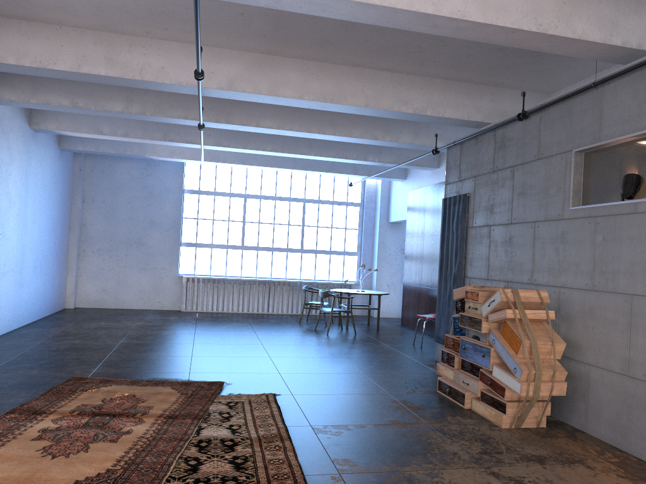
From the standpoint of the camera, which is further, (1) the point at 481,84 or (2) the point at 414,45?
(1) the point at 481,84

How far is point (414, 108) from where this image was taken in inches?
290

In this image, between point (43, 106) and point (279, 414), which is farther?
point (43, 106)

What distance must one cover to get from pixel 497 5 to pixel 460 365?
3826 mm

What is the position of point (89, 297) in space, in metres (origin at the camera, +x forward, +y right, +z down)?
(13.24, -6.10, 1.02)

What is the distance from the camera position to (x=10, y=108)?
28.5 ft

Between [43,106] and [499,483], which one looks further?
[43,106]

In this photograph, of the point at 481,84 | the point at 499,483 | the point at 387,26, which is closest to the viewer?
the point at 499,483

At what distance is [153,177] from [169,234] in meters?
1.44

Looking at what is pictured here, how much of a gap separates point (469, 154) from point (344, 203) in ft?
23.5

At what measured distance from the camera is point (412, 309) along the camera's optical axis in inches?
493

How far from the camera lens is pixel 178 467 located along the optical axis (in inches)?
151

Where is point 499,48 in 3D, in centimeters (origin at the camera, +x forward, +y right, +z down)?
(629, 172, -232)

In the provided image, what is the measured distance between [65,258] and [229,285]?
3714 mm

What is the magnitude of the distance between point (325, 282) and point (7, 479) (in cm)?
1110

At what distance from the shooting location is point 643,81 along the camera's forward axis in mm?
4767

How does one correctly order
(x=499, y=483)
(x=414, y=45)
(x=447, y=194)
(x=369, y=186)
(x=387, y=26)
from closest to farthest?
1. (x=499, y=483)
2. (x=387, y=26)
3. (x=414, y=45)
4. (x=447, y=194)
5. (x=369, y=186)

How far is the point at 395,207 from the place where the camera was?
14091 mm

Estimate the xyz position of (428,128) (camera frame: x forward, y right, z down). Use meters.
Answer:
(9.37, 1.36, -2.12)

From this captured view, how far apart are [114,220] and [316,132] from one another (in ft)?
22.5

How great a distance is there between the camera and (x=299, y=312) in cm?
1424

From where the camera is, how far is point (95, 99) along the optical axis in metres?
8.11

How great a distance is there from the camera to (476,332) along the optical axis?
5.95 meters
